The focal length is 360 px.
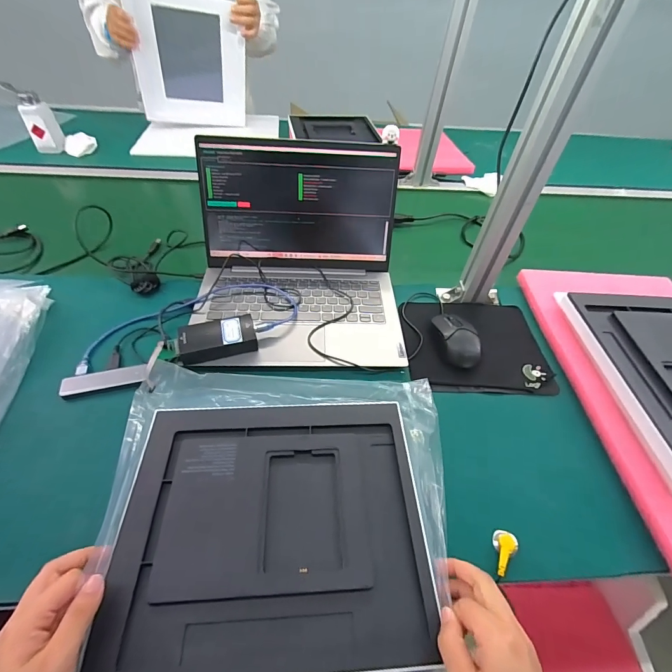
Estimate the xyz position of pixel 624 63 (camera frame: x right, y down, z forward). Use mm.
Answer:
(1447, -1368, 1797)

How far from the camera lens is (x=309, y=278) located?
618 mm

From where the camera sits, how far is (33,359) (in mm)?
489

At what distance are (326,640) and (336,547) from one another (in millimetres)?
70

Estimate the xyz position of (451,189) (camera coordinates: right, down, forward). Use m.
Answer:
(0.299, -0.378, 0.926)

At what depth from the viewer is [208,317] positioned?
1.805 ft

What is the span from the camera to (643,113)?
1.877 m

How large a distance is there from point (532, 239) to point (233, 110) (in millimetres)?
881

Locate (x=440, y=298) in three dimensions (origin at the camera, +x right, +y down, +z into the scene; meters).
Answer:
(0.183, -0.065, 0.627)

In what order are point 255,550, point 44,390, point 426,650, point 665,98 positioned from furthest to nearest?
point 665,98 → point 44,390 → point 255,550 → point 426,650

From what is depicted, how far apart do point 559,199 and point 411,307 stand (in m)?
0.525

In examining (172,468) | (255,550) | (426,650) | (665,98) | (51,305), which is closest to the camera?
(426,650)

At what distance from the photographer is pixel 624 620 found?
30.18 inches

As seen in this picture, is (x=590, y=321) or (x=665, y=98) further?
(x=665, y=98)

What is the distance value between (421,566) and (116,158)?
1115 mm

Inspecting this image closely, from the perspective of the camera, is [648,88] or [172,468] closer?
[172,468]

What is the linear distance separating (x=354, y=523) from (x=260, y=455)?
123mm

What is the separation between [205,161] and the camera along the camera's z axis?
0.551 m

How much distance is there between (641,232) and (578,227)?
4.67 inches

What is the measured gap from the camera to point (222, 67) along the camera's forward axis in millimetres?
924

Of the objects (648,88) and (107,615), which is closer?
(107,615)

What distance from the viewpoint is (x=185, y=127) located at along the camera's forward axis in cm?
100.6

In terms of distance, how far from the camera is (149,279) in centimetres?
58.5
